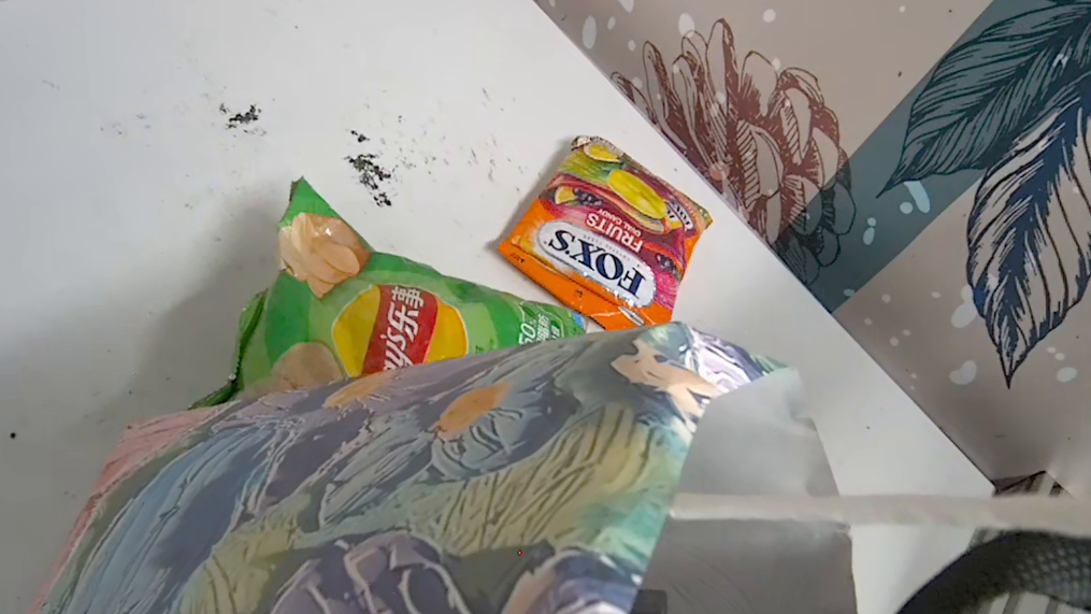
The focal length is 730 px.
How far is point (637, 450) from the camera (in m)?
0.12
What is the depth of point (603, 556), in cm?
10.5
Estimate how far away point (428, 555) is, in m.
0.12
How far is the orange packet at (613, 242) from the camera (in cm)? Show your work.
Physical size ≈ 12.5 cm
Opposite edges: (540, 191), (679, 288)
Apparent size = sqrt((679 - 540)^2 + (288 - 191)^2) = 169 px
Distance = focal length * physical size / apparent size = 730 * 12.5 / 169 = 54.0 cm
